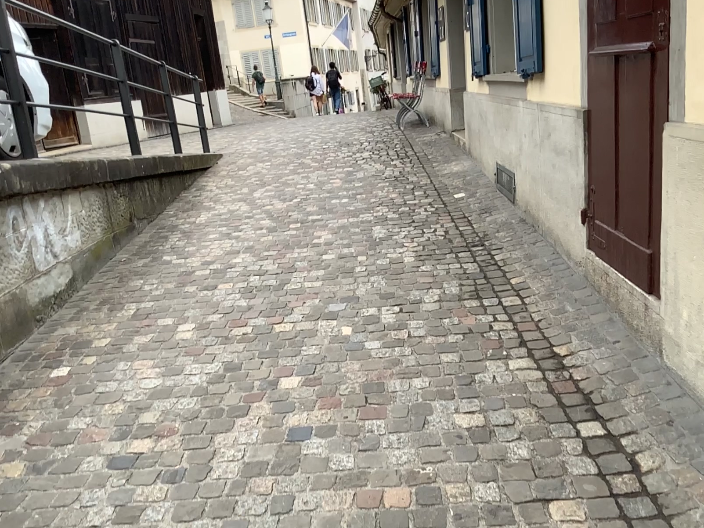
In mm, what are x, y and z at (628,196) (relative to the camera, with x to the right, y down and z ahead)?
(1127, -274, 2831)

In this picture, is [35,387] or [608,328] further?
[35,387]

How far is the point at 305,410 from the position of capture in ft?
9.21

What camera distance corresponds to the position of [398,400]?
2806mm

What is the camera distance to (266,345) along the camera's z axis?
136 inches

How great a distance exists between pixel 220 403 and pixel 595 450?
1.50 meters

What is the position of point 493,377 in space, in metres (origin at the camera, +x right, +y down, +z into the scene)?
(0.59, 0.47, 2.90)

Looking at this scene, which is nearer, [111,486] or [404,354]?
[111,486]

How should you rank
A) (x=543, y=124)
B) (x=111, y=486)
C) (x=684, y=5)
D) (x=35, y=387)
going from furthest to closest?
(x=543, y=124) → (x=35, y=387) → (x=111, y=486) → (x=684, y=5)

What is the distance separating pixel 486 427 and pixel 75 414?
1725mm

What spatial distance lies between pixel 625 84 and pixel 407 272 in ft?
5.95

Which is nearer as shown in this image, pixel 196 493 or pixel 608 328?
pixel 196 493

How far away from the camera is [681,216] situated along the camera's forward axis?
2.39 meters

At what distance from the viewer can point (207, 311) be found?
3968mm

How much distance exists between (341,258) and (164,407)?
1926mm

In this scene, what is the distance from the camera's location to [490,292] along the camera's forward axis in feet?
12.4

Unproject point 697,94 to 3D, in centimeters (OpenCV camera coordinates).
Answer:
(110, -54, 221)

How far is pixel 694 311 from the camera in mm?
2360

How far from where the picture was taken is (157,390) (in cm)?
310

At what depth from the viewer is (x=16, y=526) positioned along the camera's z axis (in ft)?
7.48

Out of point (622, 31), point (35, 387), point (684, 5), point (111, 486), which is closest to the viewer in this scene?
point (684, 5)

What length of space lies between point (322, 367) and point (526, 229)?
207 centimetres

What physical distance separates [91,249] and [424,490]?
3.45 meters
